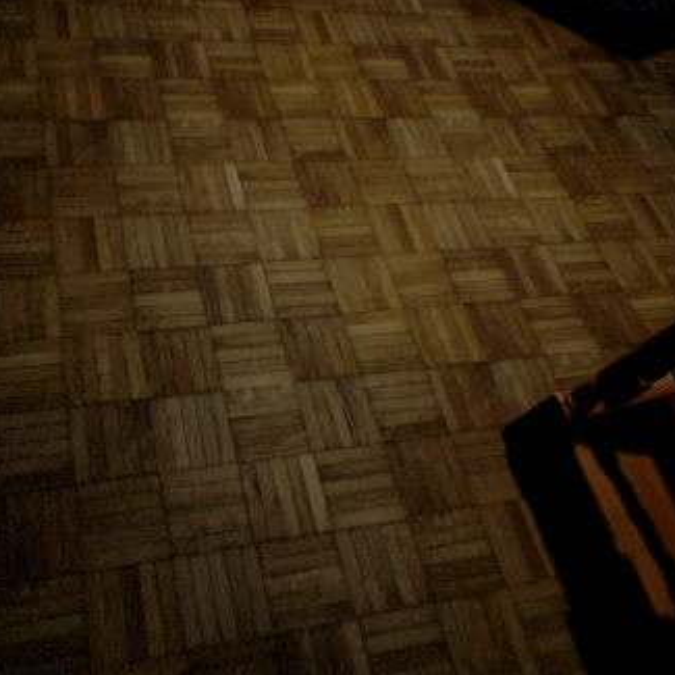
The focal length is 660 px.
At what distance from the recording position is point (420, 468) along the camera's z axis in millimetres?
2275

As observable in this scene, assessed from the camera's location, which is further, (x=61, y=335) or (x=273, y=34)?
(x=273, y=34)

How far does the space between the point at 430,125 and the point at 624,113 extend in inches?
44.4

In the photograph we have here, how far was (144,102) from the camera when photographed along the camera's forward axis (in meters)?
2.70

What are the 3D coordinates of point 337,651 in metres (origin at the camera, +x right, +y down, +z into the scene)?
(-0.02, 0.88, 1.91)

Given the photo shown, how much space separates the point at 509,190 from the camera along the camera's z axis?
3.10m

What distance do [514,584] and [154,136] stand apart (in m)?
2.08

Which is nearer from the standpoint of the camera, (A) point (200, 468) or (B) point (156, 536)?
(B) point (156, 536)

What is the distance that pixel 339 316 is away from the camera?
97.4 inches

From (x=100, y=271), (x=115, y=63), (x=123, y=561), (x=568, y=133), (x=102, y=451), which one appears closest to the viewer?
(x=123, y=561)

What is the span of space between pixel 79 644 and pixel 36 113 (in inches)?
77.8

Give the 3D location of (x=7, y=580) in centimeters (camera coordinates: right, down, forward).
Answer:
(-90, 66, 169)

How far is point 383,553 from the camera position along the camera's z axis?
2.09 meters

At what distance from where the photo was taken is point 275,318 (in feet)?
7.81

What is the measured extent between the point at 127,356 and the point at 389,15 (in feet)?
7.94

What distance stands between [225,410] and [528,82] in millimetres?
2464

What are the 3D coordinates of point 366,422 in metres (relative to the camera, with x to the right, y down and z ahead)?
(0.08, 0.29, 2.29)

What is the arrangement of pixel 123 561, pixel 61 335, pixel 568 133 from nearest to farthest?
pixel 123 561
pixel 61 335
pixel 568 133

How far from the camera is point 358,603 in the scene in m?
1.99

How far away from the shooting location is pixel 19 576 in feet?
5.59

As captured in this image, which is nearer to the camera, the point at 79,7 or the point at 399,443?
the point at 399,443

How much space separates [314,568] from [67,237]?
1.40 meters

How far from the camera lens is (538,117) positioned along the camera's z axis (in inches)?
135
